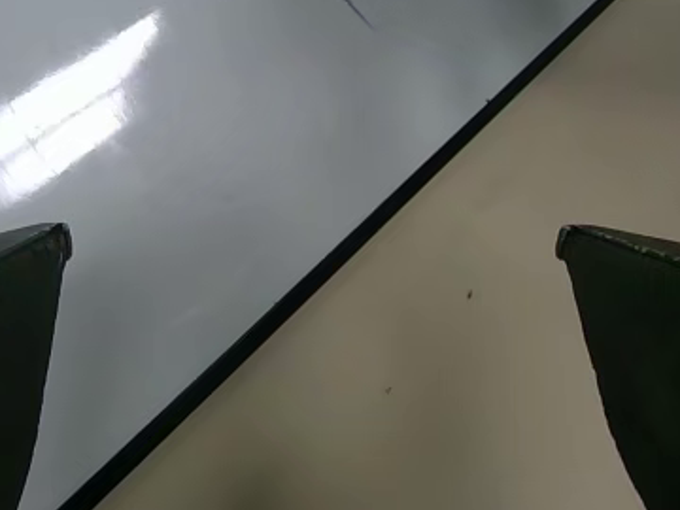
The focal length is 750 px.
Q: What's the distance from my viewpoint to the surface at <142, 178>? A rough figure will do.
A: It's 15 cm away.
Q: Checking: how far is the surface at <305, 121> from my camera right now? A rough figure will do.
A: That's 18 cm.
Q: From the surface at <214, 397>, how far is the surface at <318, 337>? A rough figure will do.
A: I get 3 cm.
